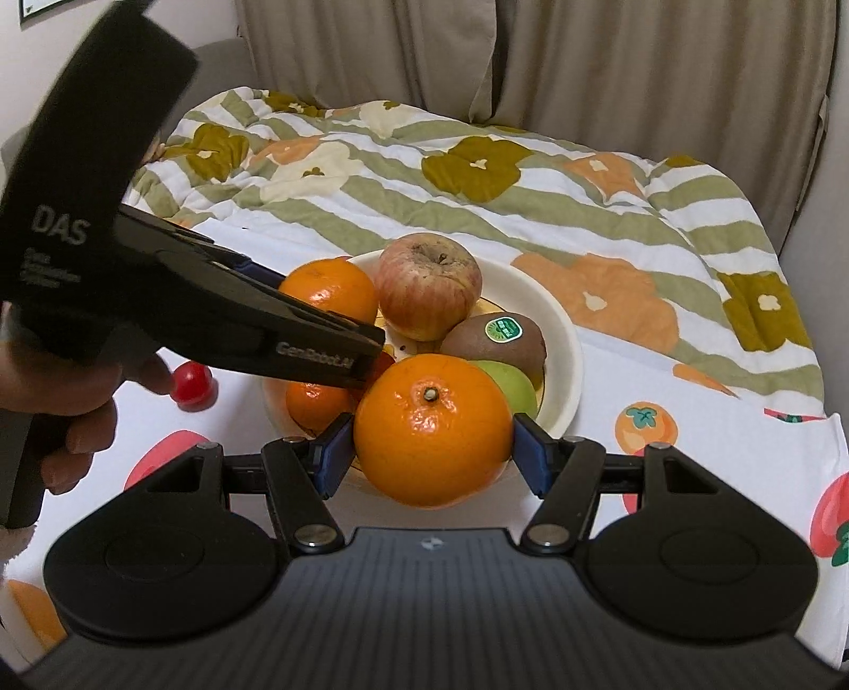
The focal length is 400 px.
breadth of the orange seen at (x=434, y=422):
5.1 cm
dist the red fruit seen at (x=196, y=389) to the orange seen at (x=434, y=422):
19.8 cm
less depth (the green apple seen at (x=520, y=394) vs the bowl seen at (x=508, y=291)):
The green apple
